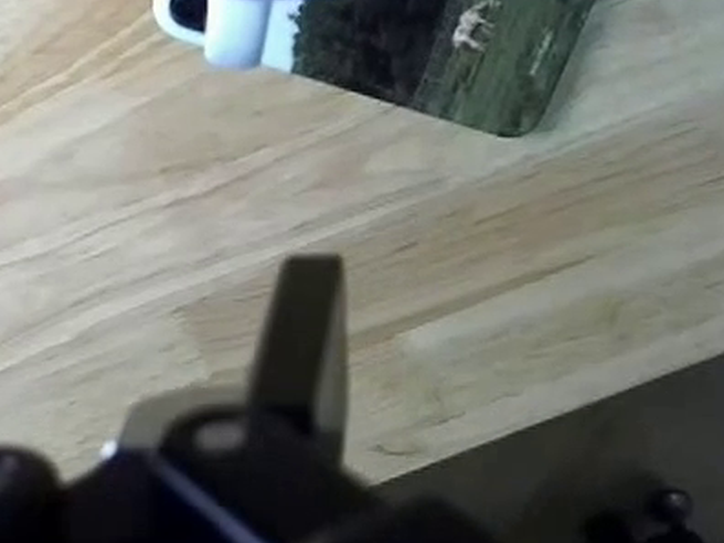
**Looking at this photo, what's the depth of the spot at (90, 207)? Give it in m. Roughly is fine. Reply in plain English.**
The distance from the camera to the spot at (90, 207) is 0.53 m.

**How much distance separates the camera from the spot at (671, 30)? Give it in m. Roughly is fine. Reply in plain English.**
The depth of the spot at (671, 30) is 0.49 m.

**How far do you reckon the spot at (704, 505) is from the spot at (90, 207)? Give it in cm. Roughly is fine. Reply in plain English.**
As the crow flies, the spot at (704, 505) to the spot at (90, 207) is 130 cm.

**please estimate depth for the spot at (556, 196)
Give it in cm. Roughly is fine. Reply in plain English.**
The estimated depth of the spot at (556, 196) from the camera is 53 cm.

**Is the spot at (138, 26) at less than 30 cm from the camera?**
no

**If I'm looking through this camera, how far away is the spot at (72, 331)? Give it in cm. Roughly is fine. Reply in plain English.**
The spot at (72, 331) sits 56 cm from the camera.

